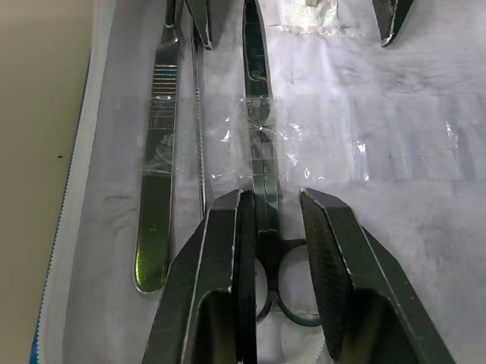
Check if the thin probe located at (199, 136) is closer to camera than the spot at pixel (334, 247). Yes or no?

no

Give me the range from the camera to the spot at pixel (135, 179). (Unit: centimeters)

10.0

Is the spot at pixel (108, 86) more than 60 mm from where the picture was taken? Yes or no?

yes

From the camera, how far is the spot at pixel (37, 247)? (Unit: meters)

0.098

